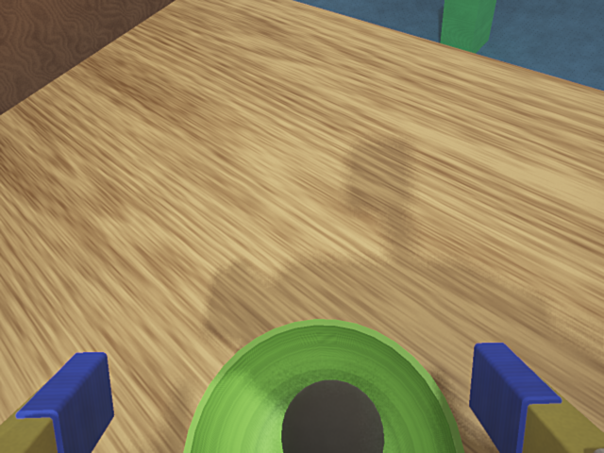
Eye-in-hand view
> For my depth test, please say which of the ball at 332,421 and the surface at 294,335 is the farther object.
The surface at 294,335.
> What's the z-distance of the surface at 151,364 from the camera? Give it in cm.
23.2 cm.
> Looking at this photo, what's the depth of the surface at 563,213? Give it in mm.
238 mm.
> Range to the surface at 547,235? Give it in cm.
23.3 cm.
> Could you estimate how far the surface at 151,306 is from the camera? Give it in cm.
25.3 cm.
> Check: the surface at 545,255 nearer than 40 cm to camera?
Yes.
